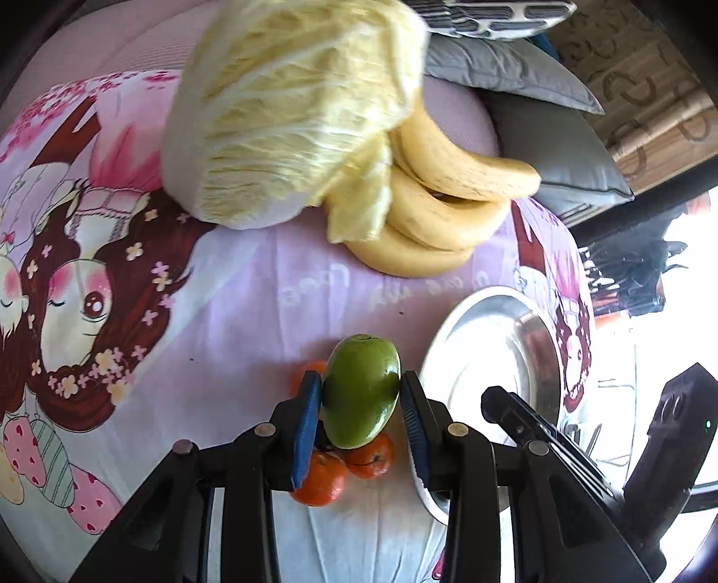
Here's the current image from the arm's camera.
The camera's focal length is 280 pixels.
Find the distance between the spot at (554, 123) and the camera.
31.2 centimeters.
Find the distance between the spot at (491, 355) and the camera.
26.4 centimeters.
Estimate the distance between the camera and the spot at (149, 447).
12.3 centimeters.
